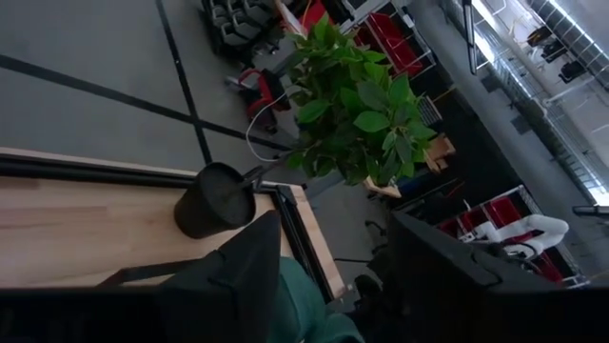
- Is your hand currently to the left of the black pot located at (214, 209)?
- No
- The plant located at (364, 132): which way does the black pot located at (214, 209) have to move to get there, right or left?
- Right
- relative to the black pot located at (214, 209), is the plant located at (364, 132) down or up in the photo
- Up
